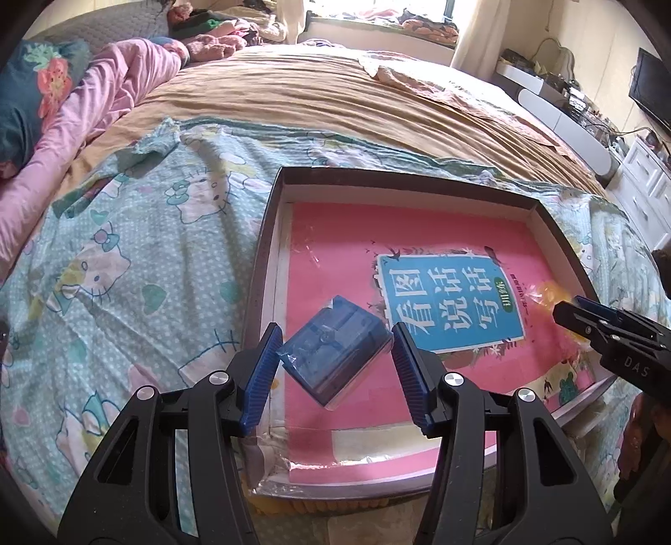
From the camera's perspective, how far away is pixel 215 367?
0.137 meters

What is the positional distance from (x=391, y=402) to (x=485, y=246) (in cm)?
17.7

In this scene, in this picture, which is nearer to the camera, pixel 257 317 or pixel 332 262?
pixel 257 317

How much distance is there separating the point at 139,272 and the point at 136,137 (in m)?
0.366

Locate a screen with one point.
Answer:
(650, 88)

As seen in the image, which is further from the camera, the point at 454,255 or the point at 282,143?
the point at 282,143

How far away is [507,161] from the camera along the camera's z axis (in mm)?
369

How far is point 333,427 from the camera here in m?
0.125

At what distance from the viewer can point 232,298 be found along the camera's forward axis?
0.550 ft

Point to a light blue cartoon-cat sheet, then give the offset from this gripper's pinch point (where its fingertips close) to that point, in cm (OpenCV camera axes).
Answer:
(125, 260), offset (-19.2, -4.1, 4.9)

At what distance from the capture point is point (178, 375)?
130mm

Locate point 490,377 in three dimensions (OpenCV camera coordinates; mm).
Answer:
(110, 78, 147)

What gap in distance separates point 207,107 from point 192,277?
420 mm

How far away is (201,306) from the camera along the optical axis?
161 millimetres

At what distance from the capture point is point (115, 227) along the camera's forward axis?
0.200 meters

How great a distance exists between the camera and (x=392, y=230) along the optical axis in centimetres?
22.2

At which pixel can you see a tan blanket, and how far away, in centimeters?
(314, 97), 43.6 centimeters

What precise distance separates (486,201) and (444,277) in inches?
4.82

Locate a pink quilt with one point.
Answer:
[125, 80]

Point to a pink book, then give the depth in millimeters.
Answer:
(420, 235), 222 millimeters

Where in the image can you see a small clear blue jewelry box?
(336, 356)

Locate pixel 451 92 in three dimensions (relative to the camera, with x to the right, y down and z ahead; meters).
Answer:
(0.329, -0.493, 0.552)

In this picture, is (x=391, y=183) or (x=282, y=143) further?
(x=282, y=143)
